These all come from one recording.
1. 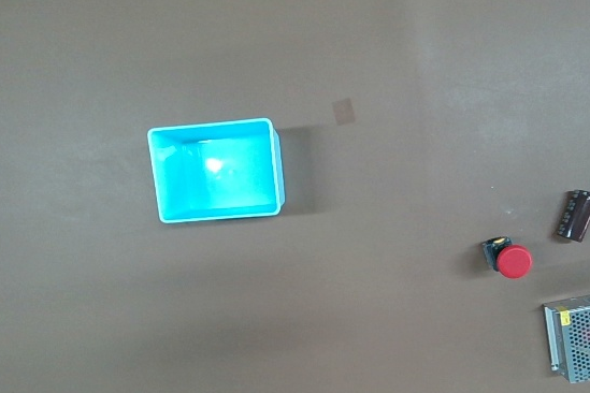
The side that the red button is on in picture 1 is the right.
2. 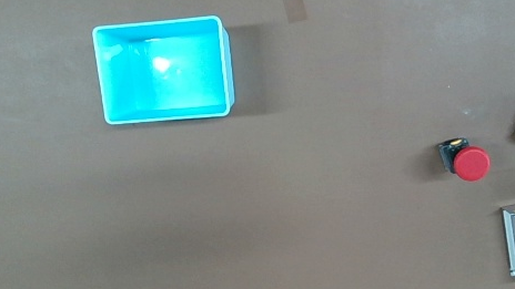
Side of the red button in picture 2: right.
